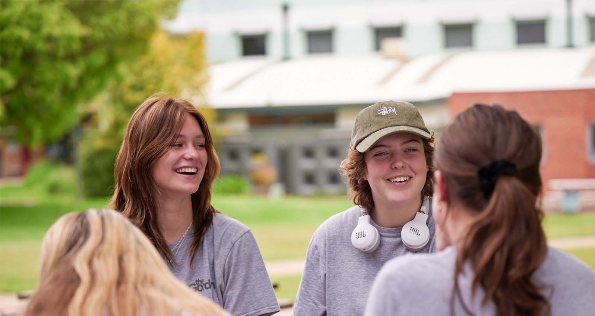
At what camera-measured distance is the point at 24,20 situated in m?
16.1

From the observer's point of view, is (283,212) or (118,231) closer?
(118,231)

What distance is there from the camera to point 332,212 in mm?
18859

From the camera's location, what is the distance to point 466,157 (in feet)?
5.62

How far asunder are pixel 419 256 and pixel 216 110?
26.4 meters

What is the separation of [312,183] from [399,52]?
9.10 meters

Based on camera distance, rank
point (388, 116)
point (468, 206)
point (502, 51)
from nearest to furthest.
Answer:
point (468, 206), point (388, 116), point (502, 51)

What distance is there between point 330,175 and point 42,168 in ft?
41.4

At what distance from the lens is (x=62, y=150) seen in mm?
32375

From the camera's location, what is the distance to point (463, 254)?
1663 millimetres

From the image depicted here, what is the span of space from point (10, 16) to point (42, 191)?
13198 millimetres

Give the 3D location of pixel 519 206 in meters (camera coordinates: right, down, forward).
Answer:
(0.53, 0.12, 1.67)

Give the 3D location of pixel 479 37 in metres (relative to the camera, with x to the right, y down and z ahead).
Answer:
(8.27, -5.47, 31.58)

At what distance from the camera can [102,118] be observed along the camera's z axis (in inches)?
1033

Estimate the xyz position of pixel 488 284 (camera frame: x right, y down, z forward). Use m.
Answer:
(0.45, 0.30, 1.64)

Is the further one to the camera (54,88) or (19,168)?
(19,168)

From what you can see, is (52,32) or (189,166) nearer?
(189,166)

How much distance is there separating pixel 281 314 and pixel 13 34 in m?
12.2

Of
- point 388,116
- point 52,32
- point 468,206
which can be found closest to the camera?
point 468,206

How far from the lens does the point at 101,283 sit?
172 centimetres

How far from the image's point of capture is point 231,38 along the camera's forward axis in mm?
33750

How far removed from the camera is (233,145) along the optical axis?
26.7m

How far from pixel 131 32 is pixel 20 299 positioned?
42.5 feet
